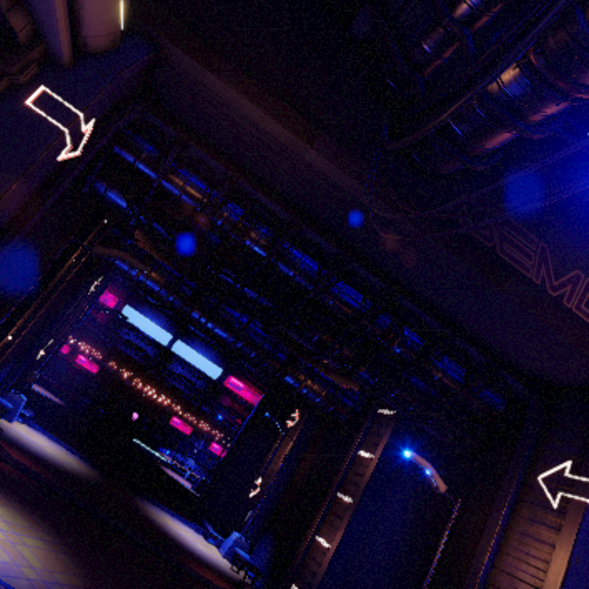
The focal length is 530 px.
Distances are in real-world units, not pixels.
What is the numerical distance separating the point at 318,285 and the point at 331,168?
403 centimetres

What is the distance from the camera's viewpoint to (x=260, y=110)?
1004cm

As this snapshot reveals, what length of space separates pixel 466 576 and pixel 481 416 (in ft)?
13.0

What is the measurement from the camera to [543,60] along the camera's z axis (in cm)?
748

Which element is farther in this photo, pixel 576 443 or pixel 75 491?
pixel 75 491

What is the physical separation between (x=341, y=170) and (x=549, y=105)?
3848 millimetres

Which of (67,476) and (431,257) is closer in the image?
(431,257)

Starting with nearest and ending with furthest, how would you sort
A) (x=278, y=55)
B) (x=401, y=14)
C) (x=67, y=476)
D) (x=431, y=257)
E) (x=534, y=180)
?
(x=401, y=14) → (x=278, y=55) → (x=431, y=257) → (x=534, y=180) → (x=67, y=476)

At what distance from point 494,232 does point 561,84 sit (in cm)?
440

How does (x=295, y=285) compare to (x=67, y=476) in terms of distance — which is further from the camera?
(x=67, y=476)

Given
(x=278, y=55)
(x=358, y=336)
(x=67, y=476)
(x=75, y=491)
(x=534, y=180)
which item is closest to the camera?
(x=278, y=55)

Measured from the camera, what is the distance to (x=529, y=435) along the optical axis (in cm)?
1408

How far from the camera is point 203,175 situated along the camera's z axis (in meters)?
14.0

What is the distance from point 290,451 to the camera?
27.5 meters

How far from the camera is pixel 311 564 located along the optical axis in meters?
20.0

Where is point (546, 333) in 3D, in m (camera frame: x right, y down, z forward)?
(5.45, 0.75, 11.86)

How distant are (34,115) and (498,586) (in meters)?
13.7

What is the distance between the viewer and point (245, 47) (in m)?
10.3

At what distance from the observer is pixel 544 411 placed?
46.7 ft

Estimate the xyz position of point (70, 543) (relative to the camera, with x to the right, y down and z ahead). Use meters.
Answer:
(-5.54, 6.00, 13.89)

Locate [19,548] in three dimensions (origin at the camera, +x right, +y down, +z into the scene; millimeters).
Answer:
(-5690, 5120, 11602)

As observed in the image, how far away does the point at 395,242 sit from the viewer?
39.2ft

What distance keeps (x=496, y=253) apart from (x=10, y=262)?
453 inches
